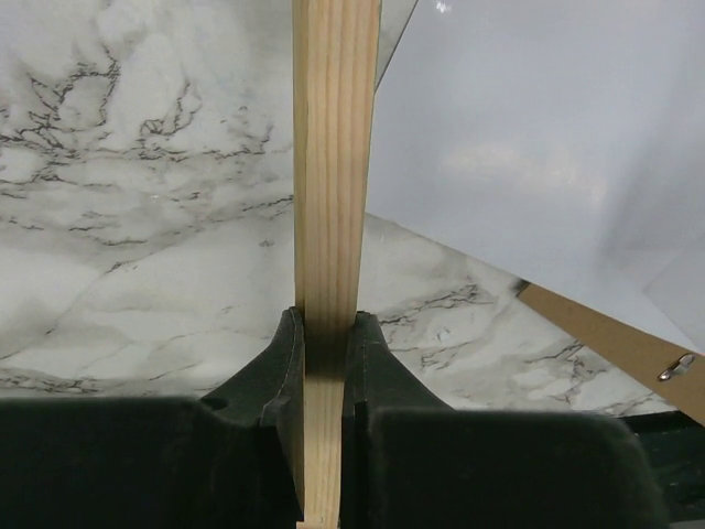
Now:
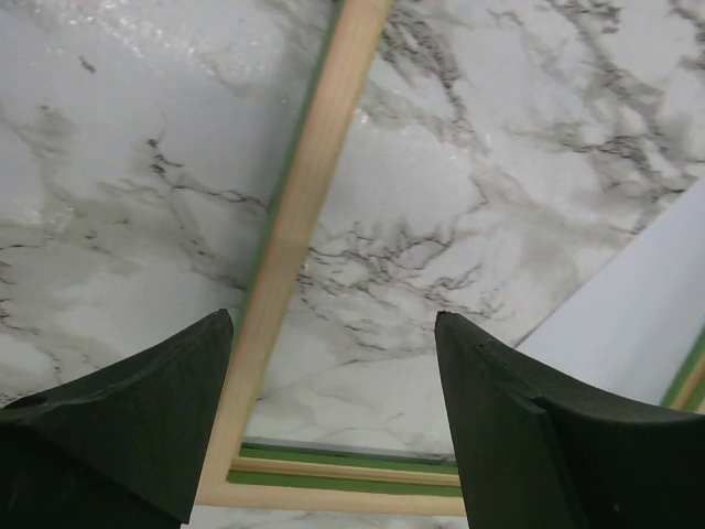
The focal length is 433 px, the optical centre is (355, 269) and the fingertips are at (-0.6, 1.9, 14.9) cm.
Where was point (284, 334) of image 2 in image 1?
[9, 259]
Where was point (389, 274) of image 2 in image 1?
[68, 147]
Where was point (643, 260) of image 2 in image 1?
out of view
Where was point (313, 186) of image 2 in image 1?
out of view
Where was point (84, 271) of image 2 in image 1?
out of view
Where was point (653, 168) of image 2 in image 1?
out of view
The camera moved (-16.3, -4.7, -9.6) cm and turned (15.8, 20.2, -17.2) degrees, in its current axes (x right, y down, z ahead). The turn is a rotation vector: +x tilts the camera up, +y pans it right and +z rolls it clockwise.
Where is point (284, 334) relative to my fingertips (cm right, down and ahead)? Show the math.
Same point in image 1: (9, 259)
Lens distortion: small
Without the rotation = (9, 259) rotated by (-15.8, -20.2, 17.2) degrees = (-343, 220)
Shift in x = -343 - 284 = -627 px
Pixels from centre = -343 - 355 = -698 px
Depth = (focal length * move right - pixels from centre * move ahead) / shift = (433 * (-16.3) - (-698) * (-9.6)) / (-627) = (-7057.9 - 6700.8) / (-627) = -13758.7 / (-627) = 21.9 cm
Right of the camera = (x - centre x) * depth / focal length = (284 - 355) * 21.9 / 433 = -3.6 cm
Down from the camera = (y - centre y) * depth / focal length = (334 - 269) * 21.9 / 433 = 3.3 cm
From the fingertips = (right, down, depth) - fingertips = (-3.6, 3.3, 21.9) - (-0.6, 1.9, 14.9) = (-3.0, 1.4, 7.0) cm
Is that point where the fingertips would close? no
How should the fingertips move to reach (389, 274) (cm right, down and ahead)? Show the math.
Same point in image 1: (68, 147)
Lens distortion: small
Without the rotation = (68, 147) rotated by (-15.8, -20.2, 17.2) degrees = (-136, 123)
Shift in x = -136 - 389 = -525 px
Pixels from centre = -136 - 355 = -491 px
Depth = (focal length * move right - pixels from centre * move ahead) / shift = (433 * (-16.3) - (-491) * (-9.6)) / (-525) = (-7057.9 - 4713.6) / (-525) = -11771.5 / (-525) = 22.4 cm
Right of the camera = (x - centre x) * depth / focal length = (389 - 355) * 22.4 / 433 = 1.8 cm
Down from the camera = (y - centre y) * depth / focal length = (274 - 269) * 22.4 / 433 = 0.3 cm
From the fingertips = (right, down, depth) - fingertips = (1.8, 0.3, 22.4) - (-0.6, 1.9, 14.9) = (2.4, -1.6, 7.5) cm
Is that point where the fingertips would close? no
